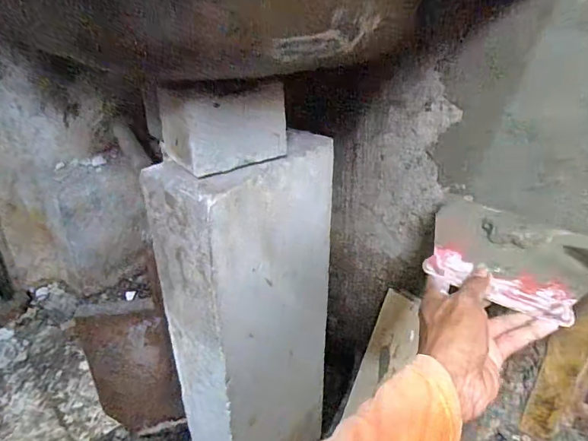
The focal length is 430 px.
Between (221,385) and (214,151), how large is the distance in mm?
267

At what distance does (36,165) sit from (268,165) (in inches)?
34.20

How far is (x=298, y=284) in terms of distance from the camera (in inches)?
21.22

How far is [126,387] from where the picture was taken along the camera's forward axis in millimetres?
739

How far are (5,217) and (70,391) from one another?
1.566 feet

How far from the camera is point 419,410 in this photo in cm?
30.6

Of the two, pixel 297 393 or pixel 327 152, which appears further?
pixel 297 393

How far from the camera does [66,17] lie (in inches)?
38.56

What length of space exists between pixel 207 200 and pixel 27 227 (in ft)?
3.15

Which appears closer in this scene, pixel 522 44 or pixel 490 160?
pixel 522 44

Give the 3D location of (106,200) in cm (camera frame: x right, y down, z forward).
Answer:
(-47.7, -5.2, 108.5)

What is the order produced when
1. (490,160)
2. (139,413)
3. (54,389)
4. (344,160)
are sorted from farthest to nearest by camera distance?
1. (54,389)
2. (139,413)
3. (344,160)
4. (490,160)

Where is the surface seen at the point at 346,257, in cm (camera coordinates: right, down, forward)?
(9.7, 6.8, 78.4)

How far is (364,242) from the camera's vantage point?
73.4 centimetres

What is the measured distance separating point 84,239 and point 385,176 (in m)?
0.84

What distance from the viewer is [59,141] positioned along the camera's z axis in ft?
3.64

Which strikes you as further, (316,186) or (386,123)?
(386,123)

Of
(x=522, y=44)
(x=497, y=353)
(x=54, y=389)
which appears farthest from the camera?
(x=54, y=389)

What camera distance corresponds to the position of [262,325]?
507 mm

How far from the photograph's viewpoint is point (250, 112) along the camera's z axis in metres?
0.40

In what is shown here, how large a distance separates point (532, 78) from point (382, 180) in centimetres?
24.9

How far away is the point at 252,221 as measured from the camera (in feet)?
1.38

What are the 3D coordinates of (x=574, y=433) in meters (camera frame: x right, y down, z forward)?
(0.402, 0.305, 0.609)
